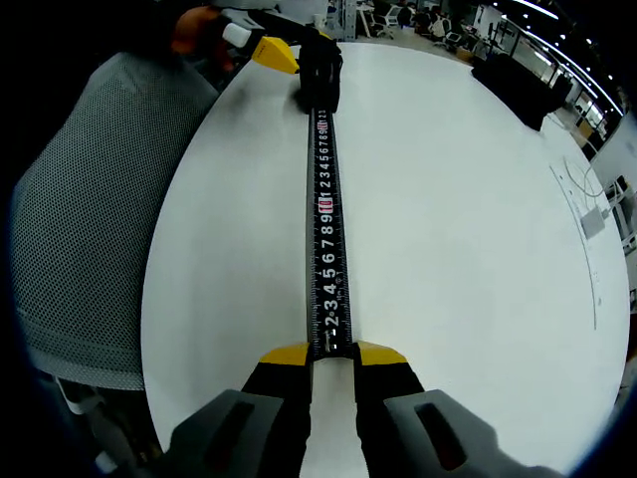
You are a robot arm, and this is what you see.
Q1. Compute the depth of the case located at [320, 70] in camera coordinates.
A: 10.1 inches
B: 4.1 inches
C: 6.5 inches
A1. C

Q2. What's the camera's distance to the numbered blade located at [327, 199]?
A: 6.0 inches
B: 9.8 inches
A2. A

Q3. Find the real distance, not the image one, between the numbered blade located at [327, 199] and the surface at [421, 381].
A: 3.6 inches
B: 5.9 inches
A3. B

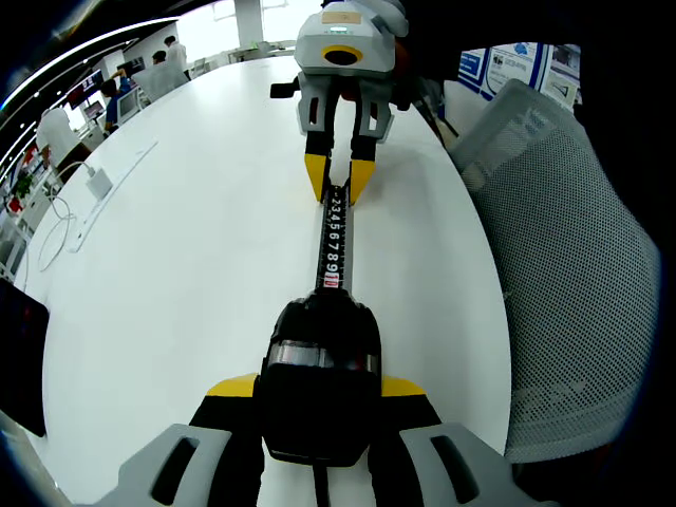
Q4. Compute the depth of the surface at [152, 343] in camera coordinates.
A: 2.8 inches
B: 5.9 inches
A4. B

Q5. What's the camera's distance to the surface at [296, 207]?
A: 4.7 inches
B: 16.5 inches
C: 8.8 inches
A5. C

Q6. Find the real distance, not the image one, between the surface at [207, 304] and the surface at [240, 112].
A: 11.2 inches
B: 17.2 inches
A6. B

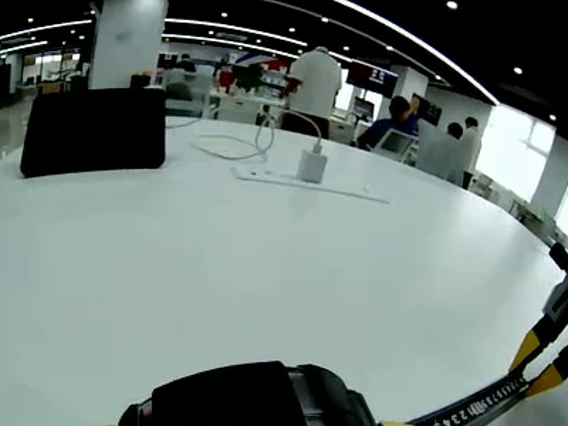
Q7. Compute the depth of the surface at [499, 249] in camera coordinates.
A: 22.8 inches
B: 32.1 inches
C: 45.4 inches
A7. A

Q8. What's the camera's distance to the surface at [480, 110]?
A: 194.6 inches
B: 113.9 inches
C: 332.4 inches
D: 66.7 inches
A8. A

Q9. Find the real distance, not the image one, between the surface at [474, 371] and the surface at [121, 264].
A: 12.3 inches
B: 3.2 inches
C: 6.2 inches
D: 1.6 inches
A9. A

